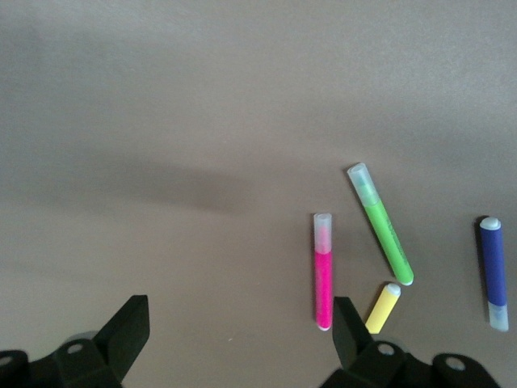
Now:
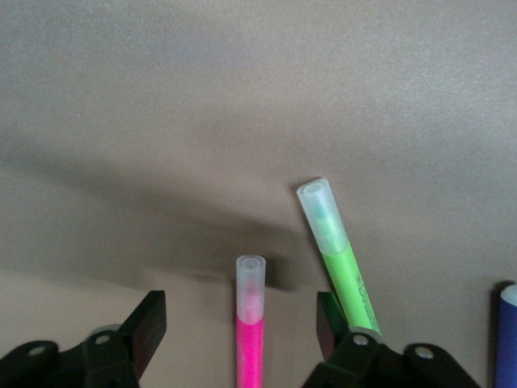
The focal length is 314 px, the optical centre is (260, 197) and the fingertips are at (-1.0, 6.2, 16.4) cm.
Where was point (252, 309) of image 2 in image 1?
[325, 244]
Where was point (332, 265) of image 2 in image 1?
[370, 212]
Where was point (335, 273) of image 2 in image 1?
[372, 217]
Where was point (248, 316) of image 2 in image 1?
[322, 249]
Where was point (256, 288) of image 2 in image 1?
[326, 232]
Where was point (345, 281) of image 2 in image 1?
[379, 222]
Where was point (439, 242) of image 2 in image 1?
[436, 194]
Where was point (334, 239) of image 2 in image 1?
[371, 197]
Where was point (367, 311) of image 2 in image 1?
[395, 240]
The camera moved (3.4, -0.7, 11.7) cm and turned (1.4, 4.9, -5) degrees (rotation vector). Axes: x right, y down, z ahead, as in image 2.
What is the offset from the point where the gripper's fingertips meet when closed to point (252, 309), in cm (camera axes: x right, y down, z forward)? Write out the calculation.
In image 1: (325, 244)
Lens distortion: small
Corrected for the turn = (325, 244) rotated by (-1.4, -4.9, 5) degrees = (293, 255)
Disparity in y = 255 - 309 = -54 px
Pixels from centre = 255 - 197 = 58 px
Depth = (focal length * move down - pixels from centre * move ahead) / disparity = (314 * (-0.7) - 58 * 11.7) / (-54) = (-219.8 - 678.6) / (-54) = -898.4 / (-54) = 16.6 cm
Right of the camera = (x - centre x) * depth / focal length = (252 - 260) * 16.6 / 314 = -0.4 cm
Down from the camera = (y - centre y) * depth / focal length = (309 - 197) * 16.6 / 314 = 5.9 cm
From the fingertips = (right, down, depth) - fingertips = (-0.4, 5.9, 16.6) - (-1.0, 6.2, 16.4) = (0.6, -0.3, 0.2) cm
Between the fingers? yes
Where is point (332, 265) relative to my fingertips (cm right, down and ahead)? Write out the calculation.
In image 1: (370, 212)
Lens distortion: small
Corrected for the turn = (370, 212) rotated by (-1.4, -4.9, 5) degrees = (339, 227)
Disparity in y = 227 - 265 = -38 px
Pixels from centre = 227 - 197 = 30 px
Depth = (focal length * move down - pixels from centre * move ahead) / disparity = (314 * (-0.7) - 30 * 11.7) / (-38) = (-219.8 - 351) / (-38) = -570.8 / (-38) = 15.0 cm
Right of the camera = (x - centre x) * depth / focal length = (332 - 260) * 15.0 / 314 = 3.4 cm
Down from the camera = (y - centre y) * depth / focal length = (265 - 197) * 15.0 / 314 = 3.2 cm
From the fingertips = (right, down, depth) - fingertips = (3.4, 3.2, 15.0) - (-1.0, 6.2, 16.4) = (4.4, -3.0, -1.4) cm
Between the fingers? no
